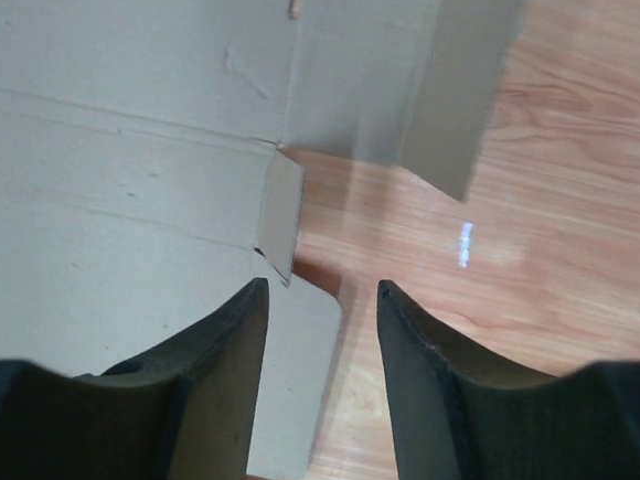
Give me the range from the camera to the point at (225, 121). [mm] Roughly is fine.
Answer:
Around 223 mm
What is the distance between the camera and the point at (234, 343), in mm? Roughly is fine.
Answer:
Around 95 mm
So how far away from us is the point at (397, 274) in this picture, in mm? Roughly is fine.
Answer:
Around 245 mm
The point at (195, 373) — depth, in mm? Roughly is fine.
Answer:
Around 73 mm
Can you tell how far the point at (174, 168) is from the camera, in mm? Roughly is fine.
Answer:
Around 235 mm
So how far away from us is the point at (84, 131) in this picture, in mm? Roughly is fine.
Answer:
Around 233 mm
